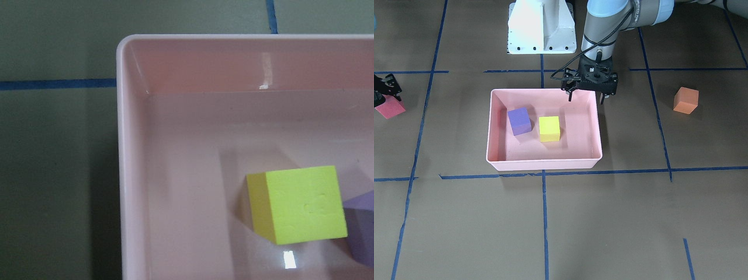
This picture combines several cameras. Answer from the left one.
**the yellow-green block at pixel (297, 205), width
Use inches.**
3.2 inches

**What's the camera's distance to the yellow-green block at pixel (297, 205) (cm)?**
23.3 centimeters

